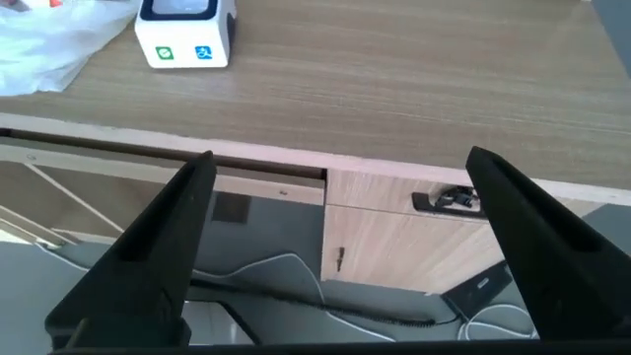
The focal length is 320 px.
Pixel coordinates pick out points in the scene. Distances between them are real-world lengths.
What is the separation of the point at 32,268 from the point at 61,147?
26.91 inches

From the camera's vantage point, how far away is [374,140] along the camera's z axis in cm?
32.6

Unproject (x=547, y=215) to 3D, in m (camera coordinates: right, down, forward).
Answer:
(0.063, 0.011, 0.087)

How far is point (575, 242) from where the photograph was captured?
0.259 feet

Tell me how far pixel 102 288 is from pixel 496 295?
109.5cm

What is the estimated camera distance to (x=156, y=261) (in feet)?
0.252

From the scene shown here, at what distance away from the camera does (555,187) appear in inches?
12.90

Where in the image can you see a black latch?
[449,200]

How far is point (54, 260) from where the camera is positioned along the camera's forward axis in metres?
0.893

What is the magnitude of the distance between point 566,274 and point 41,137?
0.567m

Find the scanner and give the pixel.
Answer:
(185, 35)

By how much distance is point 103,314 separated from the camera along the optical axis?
63mm

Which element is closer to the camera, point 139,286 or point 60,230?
point 139,286

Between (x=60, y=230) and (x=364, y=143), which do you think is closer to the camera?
(x=364, y=143)

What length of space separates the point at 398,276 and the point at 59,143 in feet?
2.272

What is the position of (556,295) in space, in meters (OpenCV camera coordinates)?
(0.058, 0.029, 0.077)

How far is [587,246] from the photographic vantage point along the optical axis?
7.5 centimetres

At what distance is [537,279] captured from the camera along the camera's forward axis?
8.4cm

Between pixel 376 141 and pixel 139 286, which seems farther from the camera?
pixel 376 141
